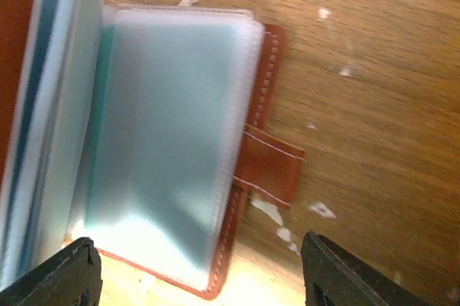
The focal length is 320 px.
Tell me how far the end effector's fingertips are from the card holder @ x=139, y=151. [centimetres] 5.0
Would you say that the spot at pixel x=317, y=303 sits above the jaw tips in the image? no
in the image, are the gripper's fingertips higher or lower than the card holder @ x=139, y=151 lower
